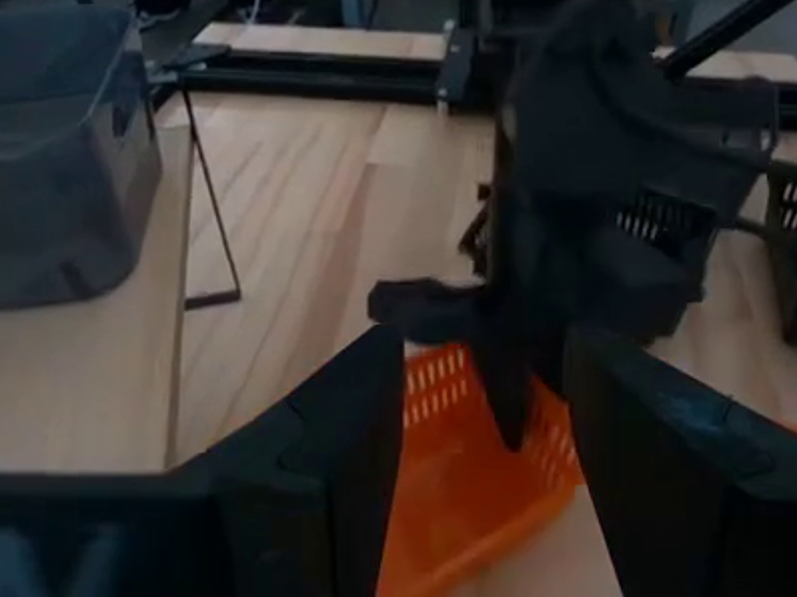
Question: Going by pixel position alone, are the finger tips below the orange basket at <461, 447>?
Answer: no

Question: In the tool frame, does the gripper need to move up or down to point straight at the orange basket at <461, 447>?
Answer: down

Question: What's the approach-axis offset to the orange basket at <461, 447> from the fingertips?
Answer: 9.0 in

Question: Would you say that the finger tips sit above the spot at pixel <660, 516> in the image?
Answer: yes

